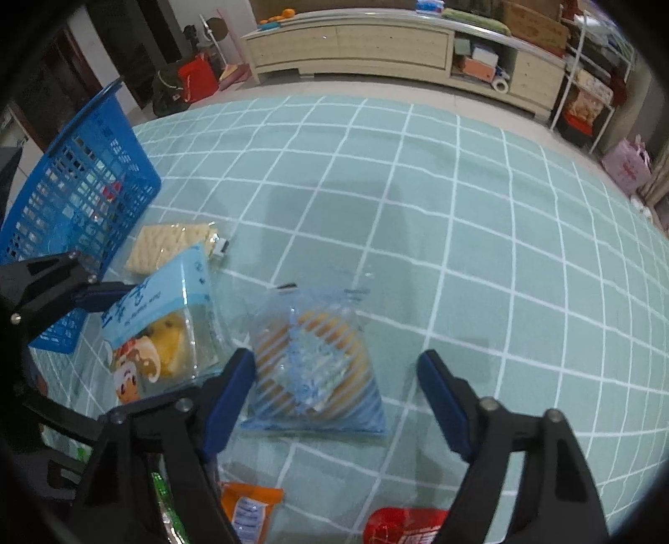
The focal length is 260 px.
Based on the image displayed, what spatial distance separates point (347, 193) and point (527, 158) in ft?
0.55

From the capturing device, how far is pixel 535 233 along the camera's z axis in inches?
5.21

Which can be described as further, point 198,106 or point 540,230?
point 198,106

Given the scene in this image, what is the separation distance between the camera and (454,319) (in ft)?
0.40

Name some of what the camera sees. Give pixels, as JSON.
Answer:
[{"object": "orange pack", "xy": [247, 506]}, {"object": "long low cabinet", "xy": [376, 46]}, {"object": "red pack", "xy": [402, 525]}, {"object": "clear blue-striped biscuit bag", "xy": [314, 368]}]

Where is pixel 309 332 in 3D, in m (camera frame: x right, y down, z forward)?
(-0.012, 0.020, 0.108)

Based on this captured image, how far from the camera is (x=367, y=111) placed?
0.646ft

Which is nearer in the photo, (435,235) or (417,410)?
(417,410)

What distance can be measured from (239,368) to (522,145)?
0.28 metres

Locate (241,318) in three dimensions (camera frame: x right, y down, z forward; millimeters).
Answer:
(-53, 19, 136)

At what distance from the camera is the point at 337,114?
0.20 meters

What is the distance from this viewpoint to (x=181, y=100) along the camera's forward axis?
1.17 m

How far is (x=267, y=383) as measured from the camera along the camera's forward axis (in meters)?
0.10

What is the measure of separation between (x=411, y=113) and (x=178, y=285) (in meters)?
0.23

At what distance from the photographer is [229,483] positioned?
0.310 ft

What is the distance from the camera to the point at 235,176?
185 millimetres

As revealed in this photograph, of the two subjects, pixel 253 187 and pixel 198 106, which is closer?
pixel 253 187

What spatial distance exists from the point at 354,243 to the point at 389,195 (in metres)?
0.04
